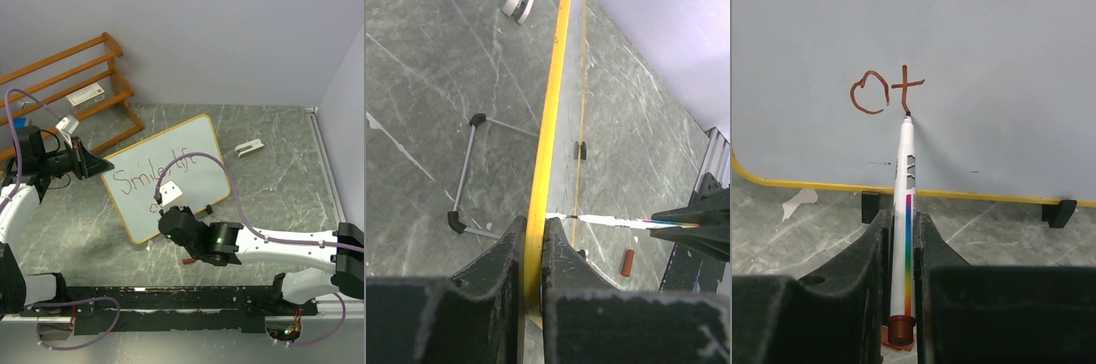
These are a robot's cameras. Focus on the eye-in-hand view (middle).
remaining gripper advance to the brown cap at (x=628, y=262) (m)?
=> ~0.128 m.
side-to-side offset of the brown cap at (x=628, y=262) from fingertips
(in m)
=> Right by 0.115 m.
